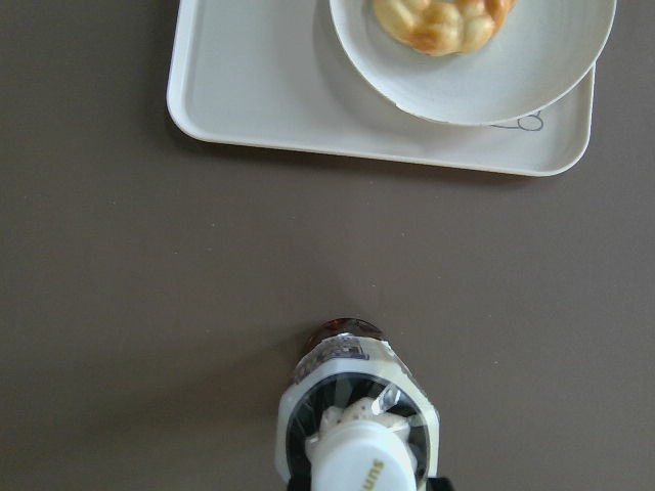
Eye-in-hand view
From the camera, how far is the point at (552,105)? About 350mm.
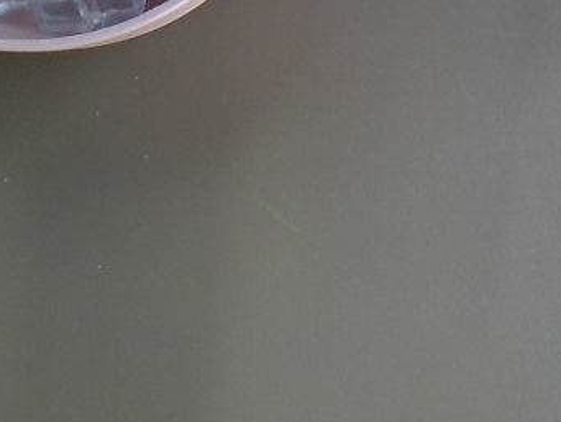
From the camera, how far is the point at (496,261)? About 347mm.
